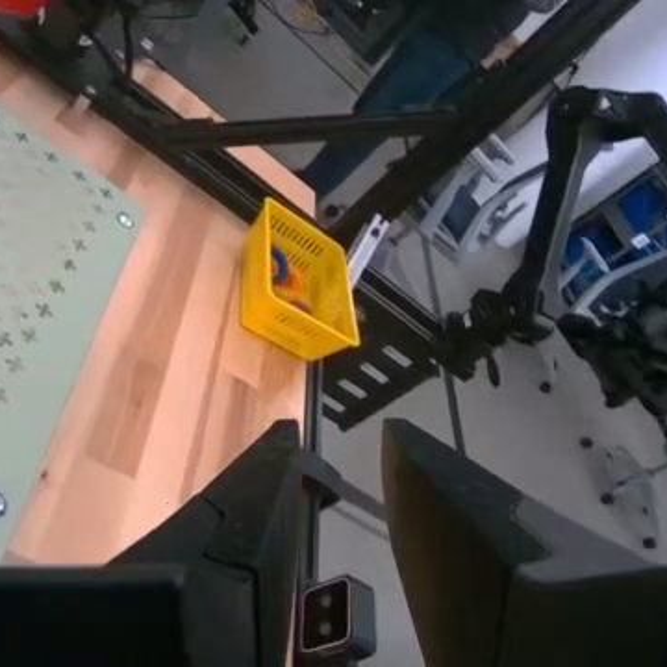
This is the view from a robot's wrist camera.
Please work out how wide the basket at x=317, y=334 is. Answer in millimetres.
About 127 millimeters
What's the range from the camera to the basket at x=317, y=334? Answer in millimetres.
About 570 millimeters
